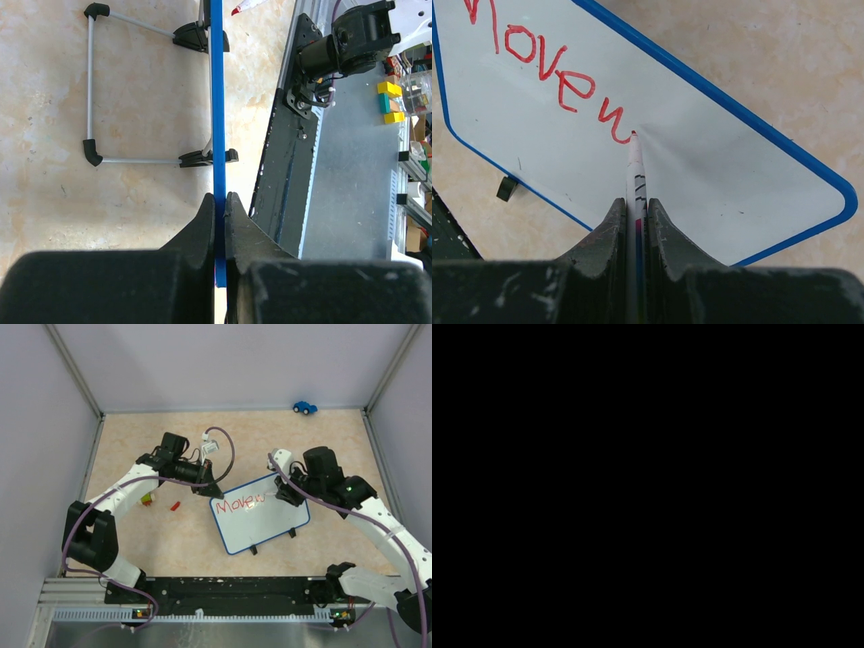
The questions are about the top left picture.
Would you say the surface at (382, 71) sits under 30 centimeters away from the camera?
No
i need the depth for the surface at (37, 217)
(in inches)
9.5 inches
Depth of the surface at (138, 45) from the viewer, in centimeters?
31.8 centimeters
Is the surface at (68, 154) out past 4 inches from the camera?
Yes
